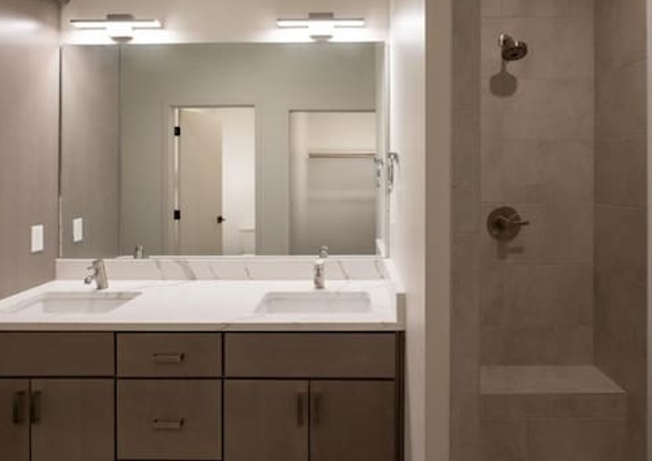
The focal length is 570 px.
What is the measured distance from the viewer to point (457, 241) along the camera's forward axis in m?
1.49

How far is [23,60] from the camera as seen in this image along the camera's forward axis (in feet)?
7.73

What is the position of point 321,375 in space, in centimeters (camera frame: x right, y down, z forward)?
(-2, 50, 199)

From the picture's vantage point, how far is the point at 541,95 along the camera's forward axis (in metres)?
2.70

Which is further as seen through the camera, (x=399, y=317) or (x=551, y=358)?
(x=551, y=358)

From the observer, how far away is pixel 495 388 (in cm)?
252

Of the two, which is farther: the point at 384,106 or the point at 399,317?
the point at 384,106

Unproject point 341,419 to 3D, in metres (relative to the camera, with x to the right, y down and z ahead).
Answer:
(0.05, 0.65, 1.99)

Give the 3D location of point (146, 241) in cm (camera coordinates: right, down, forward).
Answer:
(-86, 5, 273)

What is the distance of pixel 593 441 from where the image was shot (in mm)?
2433

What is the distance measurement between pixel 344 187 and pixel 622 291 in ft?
4.30

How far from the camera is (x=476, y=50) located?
4.77ft

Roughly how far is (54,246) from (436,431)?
1.99 m

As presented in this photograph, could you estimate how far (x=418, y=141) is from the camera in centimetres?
157

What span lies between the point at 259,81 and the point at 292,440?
160cm

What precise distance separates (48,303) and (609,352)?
2470 mm

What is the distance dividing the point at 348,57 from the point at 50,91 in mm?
1386

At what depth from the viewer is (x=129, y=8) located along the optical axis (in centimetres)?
265

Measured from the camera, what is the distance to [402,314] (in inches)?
77.3

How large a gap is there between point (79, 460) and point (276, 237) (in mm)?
1209

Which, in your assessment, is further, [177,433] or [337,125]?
[337,125]
